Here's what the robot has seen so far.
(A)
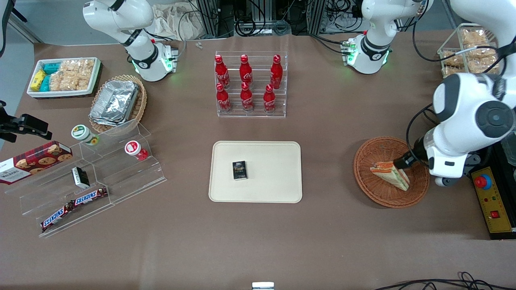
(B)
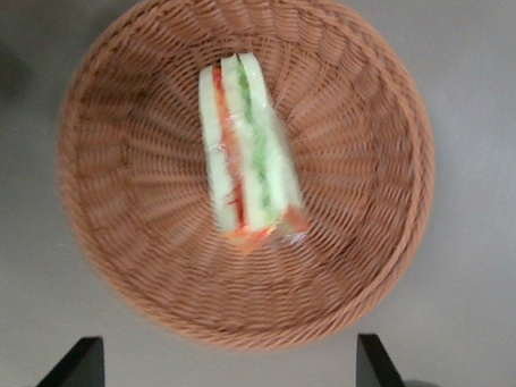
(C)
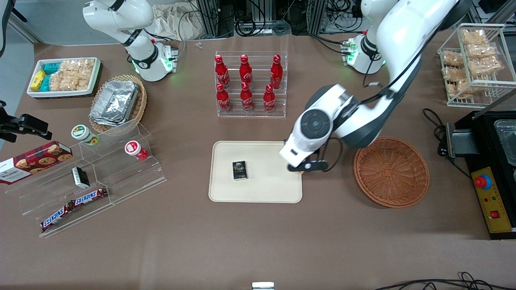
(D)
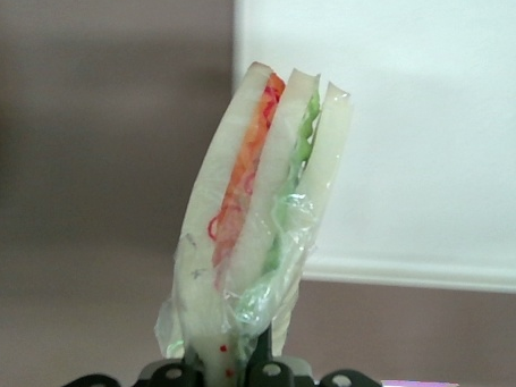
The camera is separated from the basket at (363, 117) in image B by 35.9 cm.
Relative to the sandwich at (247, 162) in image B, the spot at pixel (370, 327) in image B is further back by 12.5 cm.
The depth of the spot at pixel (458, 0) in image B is 33.3 cm.
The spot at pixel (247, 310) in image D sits 12.9 cm from the camera.
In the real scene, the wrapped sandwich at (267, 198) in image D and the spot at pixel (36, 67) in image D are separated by 24.4 cm, point to point.
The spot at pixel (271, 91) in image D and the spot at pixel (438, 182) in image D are 19.5 cm apart.
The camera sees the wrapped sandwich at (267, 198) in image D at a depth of 14.0 cm.
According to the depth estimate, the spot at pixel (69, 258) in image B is 44.3 cm from the camera.
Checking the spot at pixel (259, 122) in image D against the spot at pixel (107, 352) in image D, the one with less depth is the spot at pixel (259, 122) in image D.
